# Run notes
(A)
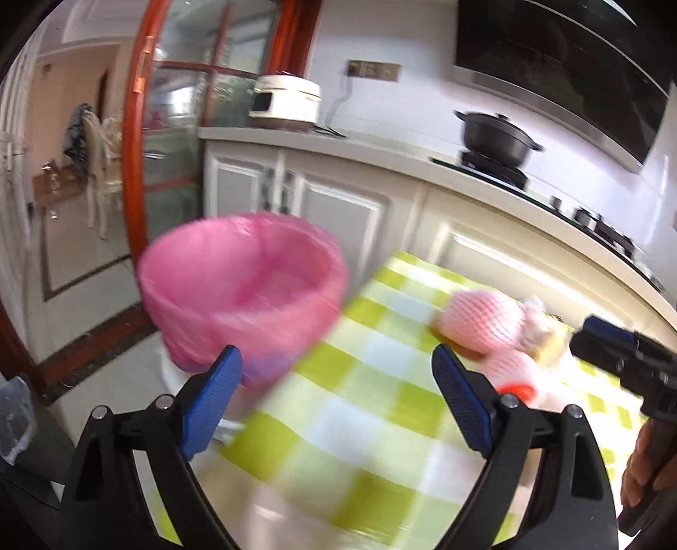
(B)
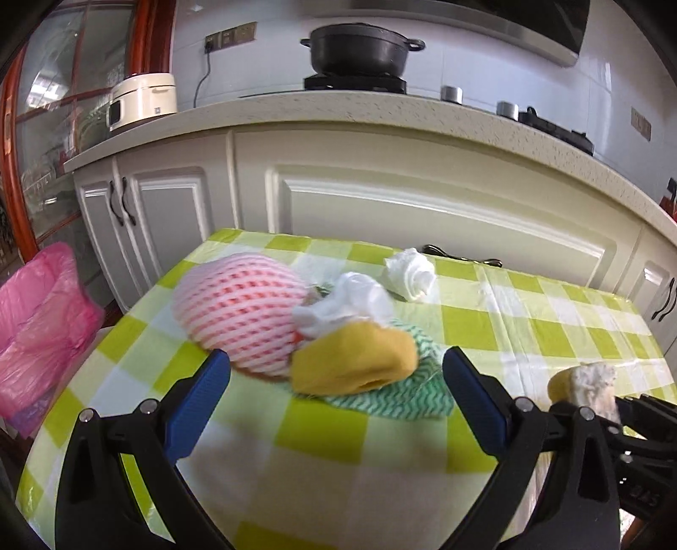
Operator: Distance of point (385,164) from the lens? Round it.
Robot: About 31 centimeters.
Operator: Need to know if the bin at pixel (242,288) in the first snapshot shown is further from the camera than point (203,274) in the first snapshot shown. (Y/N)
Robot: Y.
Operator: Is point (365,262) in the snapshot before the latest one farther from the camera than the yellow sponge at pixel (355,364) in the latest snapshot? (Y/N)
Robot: Y.
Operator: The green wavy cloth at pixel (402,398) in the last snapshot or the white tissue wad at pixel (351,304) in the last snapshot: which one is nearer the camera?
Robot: The white tissue wad.
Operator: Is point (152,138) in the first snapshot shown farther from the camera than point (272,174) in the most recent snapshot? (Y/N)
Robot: Y.
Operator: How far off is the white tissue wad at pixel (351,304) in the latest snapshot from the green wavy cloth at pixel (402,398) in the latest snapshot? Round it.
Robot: About 8 centimeters.
